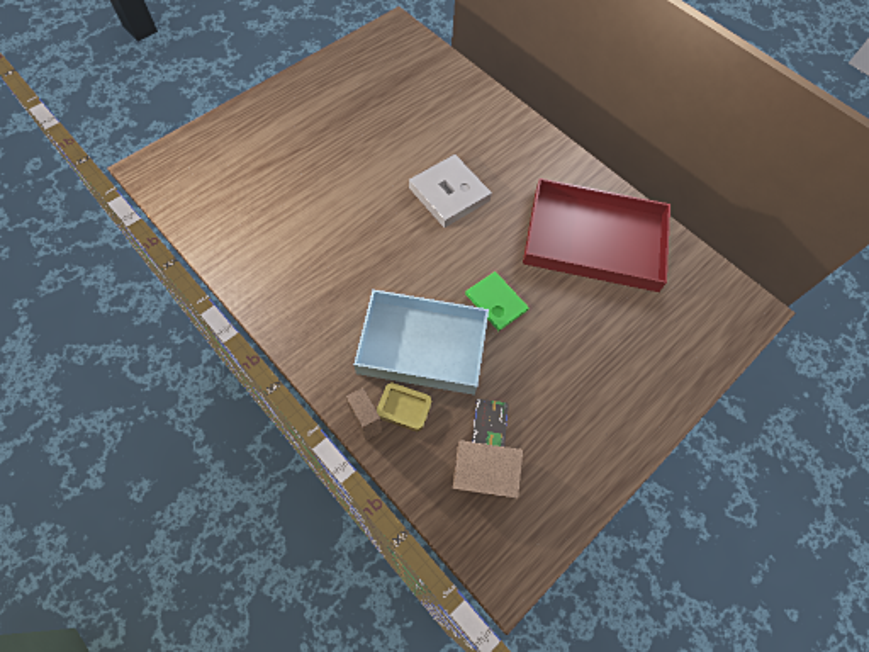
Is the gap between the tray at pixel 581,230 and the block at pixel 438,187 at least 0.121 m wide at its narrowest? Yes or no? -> No
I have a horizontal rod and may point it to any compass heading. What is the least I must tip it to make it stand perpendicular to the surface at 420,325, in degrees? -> 90°
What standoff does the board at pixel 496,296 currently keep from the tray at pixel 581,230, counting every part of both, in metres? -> 0.058 m
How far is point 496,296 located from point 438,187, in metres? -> 0.257 m
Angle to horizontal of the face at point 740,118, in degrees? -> 90°
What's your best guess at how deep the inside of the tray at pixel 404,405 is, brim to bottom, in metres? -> 0.011 m
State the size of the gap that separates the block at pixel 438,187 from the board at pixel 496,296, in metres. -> 0.138 m
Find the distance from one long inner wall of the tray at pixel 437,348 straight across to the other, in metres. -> 0.137 m
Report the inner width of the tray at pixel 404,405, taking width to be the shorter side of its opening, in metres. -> 0.042 m
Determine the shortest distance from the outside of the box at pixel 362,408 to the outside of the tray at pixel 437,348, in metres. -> 0.048 m
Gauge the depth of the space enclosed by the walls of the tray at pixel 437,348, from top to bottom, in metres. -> 0.039 m
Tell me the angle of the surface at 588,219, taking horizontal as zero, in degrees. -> 0°
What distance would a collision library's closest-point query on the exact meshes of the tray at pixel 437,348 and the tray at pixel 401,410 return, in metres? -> 0.012 m
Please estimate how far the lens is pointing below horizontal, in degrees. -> 64°
